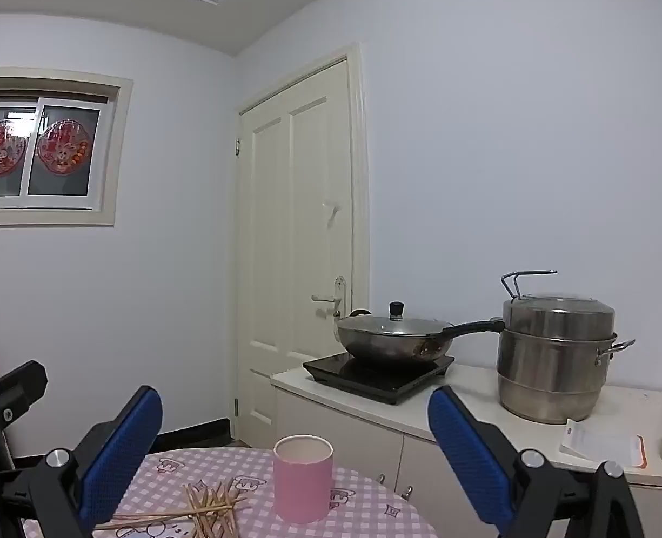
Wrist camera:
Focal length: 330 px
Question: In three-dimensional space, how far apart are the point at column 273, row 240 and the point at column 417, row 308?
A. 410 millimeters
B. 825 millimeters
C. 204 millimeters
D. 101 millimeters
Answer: B. 825 millimeters

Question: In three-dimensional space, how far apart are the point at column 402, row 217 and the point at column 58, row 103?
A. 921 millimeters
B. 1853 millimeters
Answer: B. 1853 millimeters

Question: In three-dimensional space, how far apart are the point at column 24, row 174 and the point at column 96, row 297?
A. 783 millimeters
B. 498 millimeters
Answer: A. 783 millimeters

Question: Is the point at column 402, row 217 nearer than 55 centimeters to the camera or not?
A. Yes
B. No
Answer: B. No

